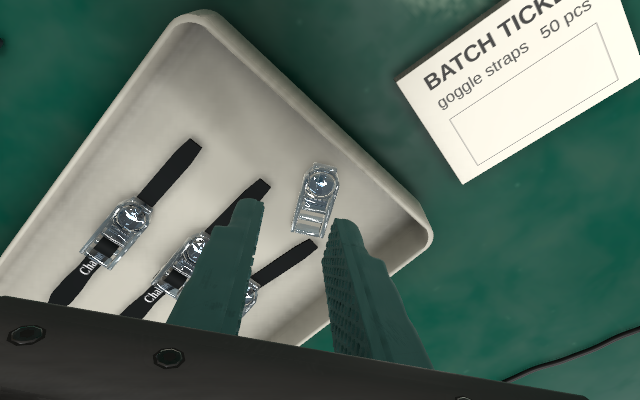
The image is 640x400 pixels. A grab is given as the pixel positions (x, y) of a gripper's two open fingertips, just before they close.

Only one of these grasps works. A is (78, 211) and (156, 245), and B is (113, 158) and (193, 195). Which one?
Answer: A

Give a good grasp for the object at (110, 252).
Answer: [[101, 192], [172, 222]]

